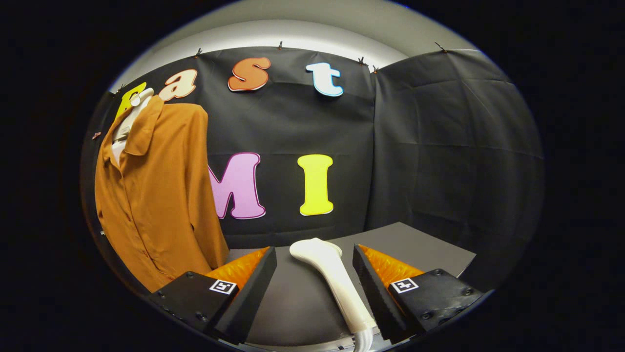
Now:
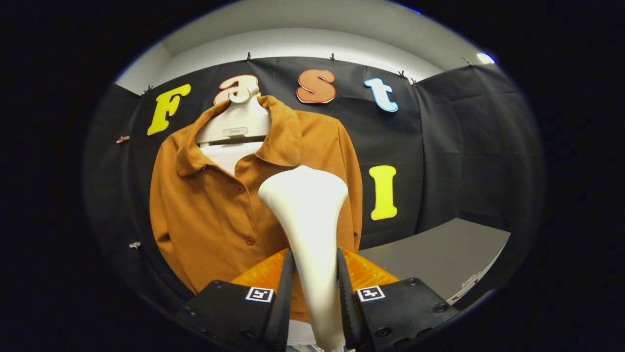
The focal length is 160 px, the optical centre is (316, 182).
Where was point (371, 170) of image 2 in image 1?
[300, 159]
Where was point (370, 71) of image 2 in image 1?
[320, 57]
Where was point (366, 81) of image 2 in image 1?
[309, 65]
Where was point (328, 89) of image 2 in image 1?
[260, 76]
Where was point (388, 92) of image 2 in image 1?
[335, 76]
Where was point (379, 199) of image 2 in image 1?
[309, 192]
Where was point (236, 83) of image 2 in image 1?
[179, 78]
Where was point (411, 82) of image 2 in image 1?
[371, 69]
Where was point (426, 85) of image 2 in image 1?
[387, 72]
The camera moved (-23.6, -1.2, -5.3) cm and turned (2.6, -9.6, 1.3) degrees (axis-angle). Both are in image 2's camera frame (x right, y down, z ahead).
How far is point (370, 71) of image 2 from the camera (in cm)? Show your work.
In image 1: (320, 57)
Lens distortion: too large to triangulate
Depth ≈ 75.1 cm
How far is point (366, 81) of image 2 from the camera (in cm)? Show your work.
In image 1: (309, 65)
Lens distortion: too large to triangulate
Depth ≈ 72.5 cm
